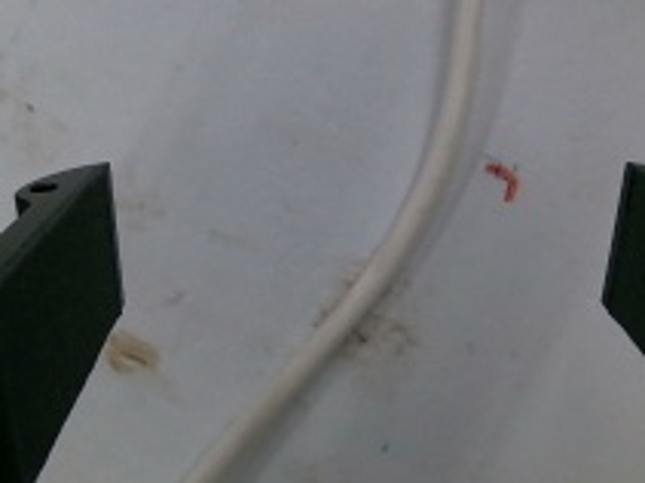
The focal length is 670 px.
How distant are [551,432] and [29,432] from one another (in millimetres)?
132

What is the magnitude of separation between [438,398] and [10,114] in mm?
149

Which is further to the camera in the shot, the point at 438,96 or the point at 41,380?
the point at 438,96

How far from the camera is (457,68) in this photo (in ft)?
0.56

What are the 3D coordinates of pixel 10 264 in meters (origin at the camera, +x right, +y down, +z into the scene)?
(-0.036, 0.003, 0.076)

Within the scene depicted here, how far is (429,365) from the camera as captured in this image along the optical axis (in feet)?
0.58

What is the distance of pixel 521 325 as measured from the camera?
0.568 ft

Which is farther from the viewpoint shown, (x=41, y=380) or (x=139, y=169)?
(x=139, y=169)

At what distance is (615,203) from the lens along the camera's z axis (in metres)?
0.17

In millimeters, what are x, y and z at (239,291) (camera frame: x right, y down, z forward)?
(-23, 14, 184)

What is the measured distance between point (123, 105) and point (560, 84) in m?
0.12

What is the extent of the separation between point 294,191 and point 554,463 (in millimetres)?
96

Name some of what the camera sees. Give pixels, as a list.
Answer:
- white cord (429, 181)

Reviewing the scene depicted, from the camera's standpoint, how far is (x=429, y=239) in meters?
0.18

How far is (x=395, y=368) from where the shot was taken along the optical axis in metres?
0.18

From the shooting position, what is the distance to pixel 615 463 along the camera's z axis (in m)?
0.17

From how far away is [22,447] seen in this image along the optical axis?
3.02 inches

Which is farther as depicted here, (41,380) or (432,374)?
(432,374)
